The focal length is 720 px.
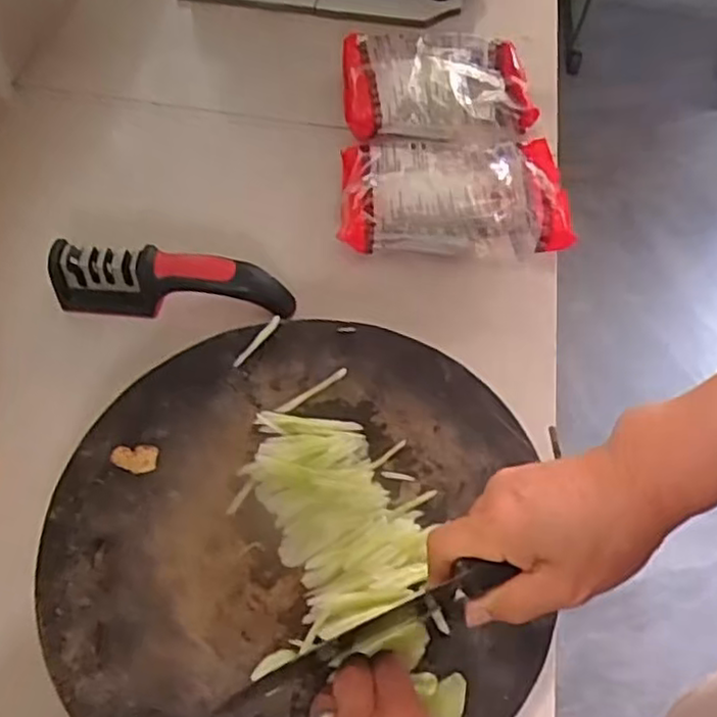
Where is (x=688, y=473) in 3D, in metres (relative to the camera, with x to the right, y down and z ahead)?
(0.161, 0.056, 0.349)

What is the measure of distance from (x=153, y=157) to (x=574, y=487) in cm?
53.3

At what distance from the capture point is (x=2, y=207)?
702 mm

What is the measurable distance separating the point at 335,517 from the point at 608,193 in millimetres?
1386

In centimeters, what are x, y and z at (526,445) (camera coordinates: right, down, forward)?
(12.0, 6.2, 51.3)

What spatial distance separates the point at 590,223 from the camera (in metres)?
1.586

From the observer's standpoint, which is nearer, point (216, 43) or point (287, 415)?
point (287, 415)

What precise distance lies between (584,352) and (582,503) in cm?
109.5

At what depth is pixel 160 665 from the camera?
430 millimetres

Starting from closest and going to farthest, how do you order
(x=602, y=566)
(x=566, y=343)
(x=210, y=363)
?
(x=602, y=566) → (x=210, y=363) → (x=566, y=343)

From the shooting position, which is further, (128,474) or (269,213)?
(269,213)

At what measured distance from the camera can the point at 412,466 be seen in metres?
0.505

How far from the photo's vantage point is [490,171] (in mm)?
656

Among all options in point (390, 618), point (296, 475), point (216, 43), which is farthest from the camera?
point (216, 43)

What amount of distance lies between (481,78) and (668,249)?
38.41 inches

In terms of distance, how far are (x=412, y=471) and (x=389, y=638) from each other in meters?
0.115

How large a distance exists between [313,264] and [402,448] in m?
0.208

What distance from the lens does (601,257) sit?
154.2 cm

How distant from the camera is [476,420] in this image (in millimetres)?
522

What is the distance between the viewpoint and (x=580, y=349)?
4.614ft

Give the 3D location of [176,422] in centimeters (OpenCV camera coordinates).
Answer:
(-13.1, 4.6, 51.6)

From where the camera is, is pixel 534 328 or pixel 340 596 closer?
pixel 340 596

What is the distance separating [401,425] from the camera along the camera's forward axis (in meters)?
0.521
